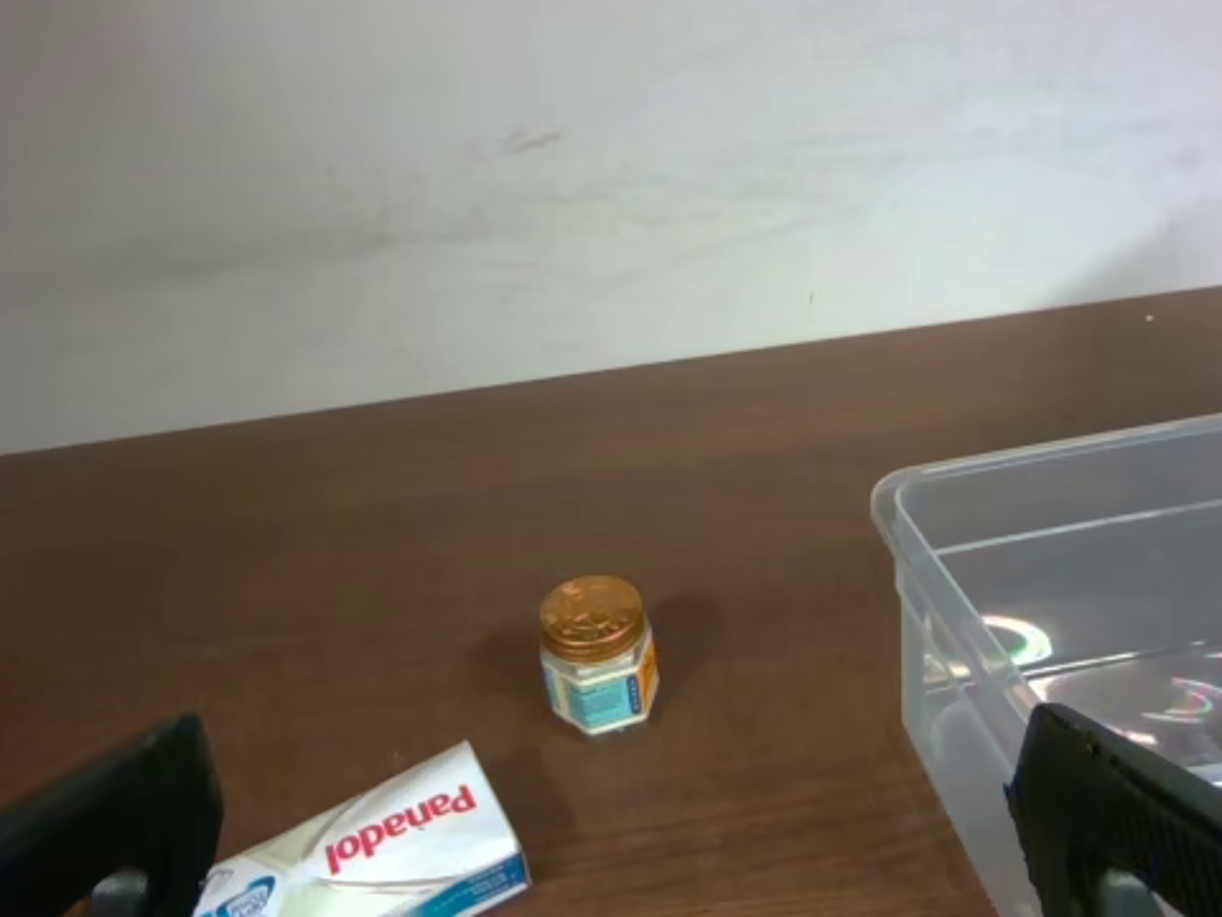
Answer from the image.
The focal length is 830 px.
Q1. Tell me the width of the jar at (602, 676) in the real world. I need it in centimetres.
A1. 4.1 cm

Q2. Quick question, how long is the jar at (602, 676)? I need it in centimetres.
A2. 6.1 cm

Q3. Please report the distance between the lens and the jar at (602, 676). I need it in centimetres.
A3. 30.7 cm

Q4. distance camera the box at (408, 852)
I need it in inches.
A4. 10.2 in

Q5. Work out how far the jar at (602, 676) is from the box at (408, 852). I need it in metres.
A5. 0.088 m

